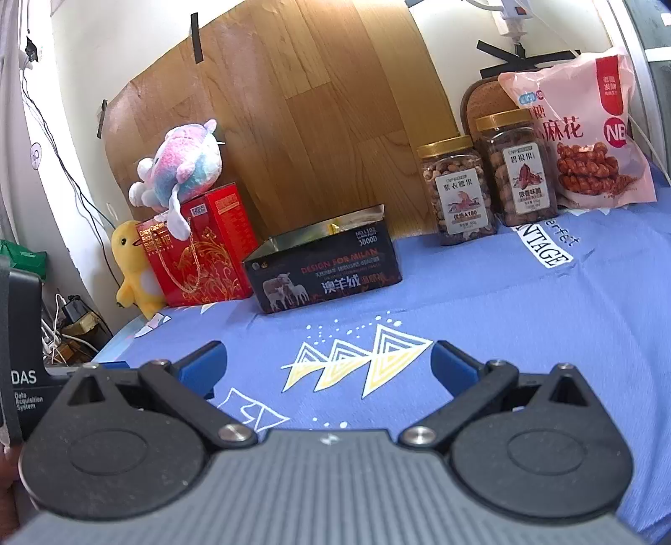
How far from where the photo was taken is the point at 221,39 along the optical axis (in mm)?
468

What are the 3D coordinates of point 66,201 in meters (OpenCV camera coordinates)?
(-0.724, -0.184, 0.631)

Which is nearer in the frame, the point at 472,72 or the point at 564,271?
the point at 564,271

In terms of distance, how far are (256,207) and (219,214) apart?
12.2 centimetres

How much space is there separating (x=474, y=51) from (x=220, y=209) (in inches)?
20.65

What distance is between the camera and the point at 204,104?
21.12 inches

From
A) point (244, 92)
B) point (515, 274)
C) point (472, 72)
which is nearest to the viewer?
point (515, 274)

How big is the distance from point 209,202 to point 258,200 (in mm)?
138

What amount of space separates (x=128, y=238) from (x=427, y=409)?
635 millimetres

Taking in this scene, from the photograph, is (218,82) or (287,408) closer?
(287,408)

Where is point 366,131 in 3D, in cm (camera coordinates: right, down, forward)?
(7.0, -23.7, 50.2)

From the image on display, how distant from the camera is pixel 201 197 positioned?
19.12 inches

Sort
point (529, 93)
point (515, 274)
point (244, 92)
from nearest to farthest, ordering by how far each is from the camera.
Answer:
point (515, 274) → point (529, 93) → point (244, 92)

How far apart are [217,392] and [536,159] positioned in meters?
0.508

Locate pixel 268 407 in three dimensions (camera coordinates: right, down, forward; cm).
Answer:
(-5.2, 12.5, 25.8)

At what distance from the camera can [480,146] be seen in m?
0.421

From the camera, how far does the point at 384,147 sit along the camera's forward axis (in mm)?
510

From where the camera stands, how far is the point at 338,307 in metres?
0.388

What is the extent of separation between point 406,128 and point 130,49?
0.678m

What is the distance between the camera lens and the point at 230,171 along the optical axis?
0.594m

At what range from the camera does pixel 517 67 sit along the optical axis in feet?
1.245

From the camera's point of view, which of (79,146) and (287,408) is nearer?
(287,408)

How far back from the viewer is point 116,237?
572mm
